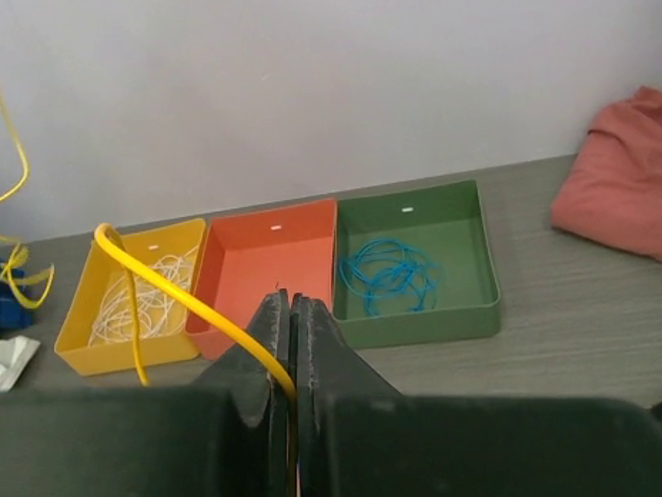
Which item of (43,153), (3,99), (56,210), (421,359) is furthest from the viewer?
(56,210)

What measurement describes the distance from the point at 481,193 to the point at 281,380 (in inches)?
29.18

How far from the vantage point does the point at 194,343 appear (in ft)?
2.223

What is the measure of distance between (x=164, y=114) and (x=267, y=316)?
0.719 metres

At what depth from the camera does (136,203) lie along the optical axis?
2.954 feet

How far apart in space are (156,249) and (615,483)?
0.839 meters

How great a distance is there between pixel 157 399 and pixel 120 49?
0.772 metres

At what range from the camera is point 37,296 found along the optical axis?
2.819ft

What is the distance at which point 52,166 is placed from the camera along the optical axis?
0.852 m

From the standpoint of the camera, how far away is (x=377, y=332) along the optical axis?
24.65 inches

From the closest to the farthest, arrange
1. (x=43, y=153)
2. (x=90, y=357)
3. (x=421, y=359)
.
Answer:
(x=421, y=359) < (x=90, y=357) < (x=43, y=153)

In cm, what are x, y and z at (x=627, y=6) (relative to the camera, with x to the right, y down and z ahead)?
(34.0, -27.8, 64.9)

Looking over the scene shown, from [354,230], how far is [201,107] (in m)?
0.272

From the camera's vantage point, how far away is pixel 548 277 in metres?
0.664

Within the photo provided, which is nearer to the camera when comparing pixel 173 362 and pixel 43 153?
pixel 173 362

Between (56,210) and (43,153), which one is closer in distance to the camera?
(43,153)

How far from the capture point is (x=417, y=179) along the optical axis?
0.842 metres

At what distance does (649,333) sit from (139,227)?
0.745m

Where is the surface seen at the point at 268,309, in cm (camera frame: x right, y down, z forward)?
(-1.5, 1.4, 13.1)

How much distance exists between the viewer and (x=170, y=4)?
2.184 ft

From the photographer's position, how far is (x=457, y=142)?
79.3cm

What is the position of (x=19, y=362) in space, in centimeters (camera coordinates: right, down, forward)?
(-42.5, 15.4, 73.9)

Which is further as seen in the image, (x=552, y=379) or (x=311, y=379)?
(x=552, y=379)
